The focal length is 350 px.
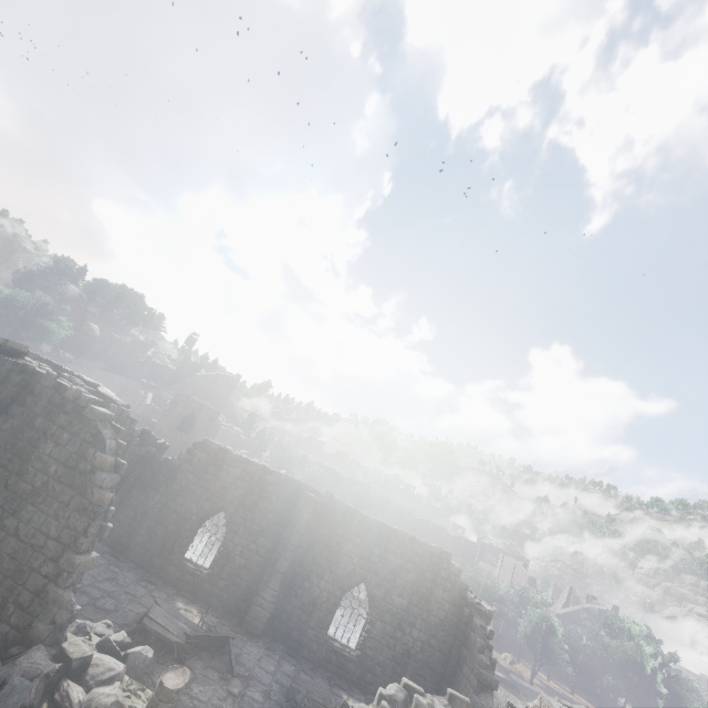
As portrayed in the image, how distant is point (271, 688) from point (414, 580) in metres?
7.76

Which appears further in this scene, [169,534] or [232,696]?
[169,534]

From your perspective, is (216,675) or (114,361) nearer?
(216,675)

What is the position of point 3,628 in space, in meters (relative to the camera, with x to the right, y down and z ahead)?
(-9.16, 7.19, 9.26)

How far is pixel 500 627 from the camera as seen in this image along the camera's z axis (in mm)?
62031

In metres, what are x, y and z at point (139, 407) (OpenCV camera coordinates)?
(-37.53, 9.41, 62.06)

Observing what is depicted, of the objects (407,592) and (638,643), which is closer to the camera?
(407,592)

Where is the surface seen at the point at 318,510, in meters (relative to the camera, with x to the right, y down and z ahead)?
(-1.90, 8.29, 18.75)

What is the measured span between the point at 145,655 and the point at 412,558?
1210 cm

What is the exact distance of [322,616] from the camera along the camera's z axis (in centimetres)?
1741

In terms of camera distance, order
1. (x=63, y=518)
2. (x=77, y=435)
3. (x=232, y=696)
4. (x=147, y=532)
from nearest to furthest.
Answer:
(x=63, y=518)
(x=77, y=435)
(x=232, y=696)
(x=147, y=532)

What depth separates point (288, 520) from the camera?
745 inches

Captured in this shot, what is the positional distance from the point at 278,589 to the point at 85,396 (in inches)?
507

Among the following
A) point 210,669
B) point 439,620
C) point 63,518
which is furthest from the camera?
point 439,620

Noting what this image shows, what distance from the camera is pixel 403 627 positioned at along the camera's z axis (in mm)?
17266

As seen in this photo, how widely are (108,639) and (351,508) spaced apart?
11.1 m

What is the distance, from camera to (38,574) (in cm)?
967

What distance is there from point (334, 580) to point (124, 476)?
40.7 ft

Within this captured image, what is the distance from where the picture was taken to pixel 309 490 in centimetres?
1933

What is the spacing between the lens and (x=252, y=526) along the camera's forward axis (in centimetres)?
1880

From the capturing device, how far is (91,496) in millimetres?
10312

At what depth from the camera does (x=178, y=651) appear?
1264cm

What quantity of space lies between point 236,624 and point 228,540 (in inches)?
144
